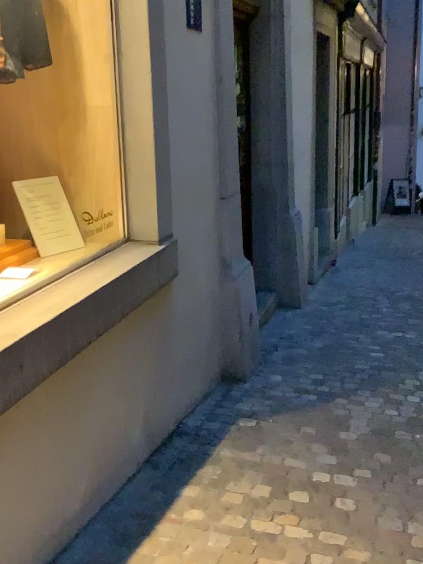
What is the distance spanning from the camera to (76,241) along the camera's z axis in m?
3.13

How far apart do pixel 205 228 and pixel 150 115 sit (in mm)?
902

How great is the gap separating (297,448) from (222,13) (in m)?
2.24

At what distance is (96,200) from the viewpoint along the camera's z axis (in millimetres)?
3212

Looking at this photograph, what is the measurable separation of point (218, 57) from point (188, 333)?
146 centimetres

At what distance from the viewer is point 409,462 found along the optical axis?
10.7ft

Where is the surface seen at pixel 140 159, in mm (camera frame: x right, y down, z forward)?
(-304, -525, 3070)

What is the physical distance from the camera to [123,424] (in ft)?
9.57

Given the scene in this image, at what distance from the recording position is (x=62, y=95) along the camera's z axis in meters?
3.13

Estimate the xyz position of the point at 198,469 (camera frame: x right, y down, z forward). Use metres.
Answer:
(-0.05, 0.79, 3.09)

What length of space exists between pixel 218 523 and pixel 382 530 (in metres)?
0.59

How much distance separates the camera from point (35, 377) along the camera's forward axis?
6.93ft

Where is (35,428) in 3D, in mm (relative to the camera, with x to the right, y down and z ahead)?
(-528, 437, 2190)

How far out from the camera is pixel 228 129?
4136mm

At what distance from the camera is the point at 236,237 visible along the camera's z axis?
14.7 ft

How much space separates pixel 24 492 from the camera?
217 centimetres
